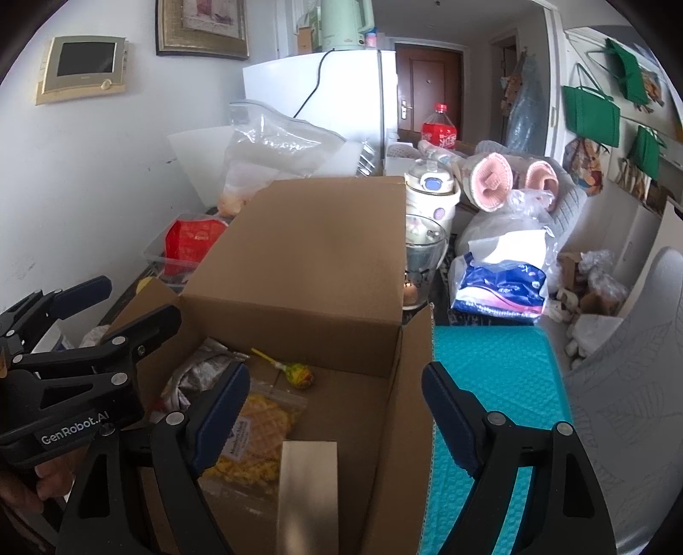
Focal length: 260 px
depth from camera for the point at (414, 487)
9 cm
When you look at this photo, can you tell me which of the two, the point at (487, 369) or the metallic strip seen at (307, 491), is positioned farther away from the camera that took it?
the point at (487, 369)
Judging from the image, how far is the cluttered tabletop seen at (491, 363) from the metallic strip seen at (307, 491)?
23 cm
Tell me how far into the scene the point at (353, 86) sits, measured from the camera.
63 cm
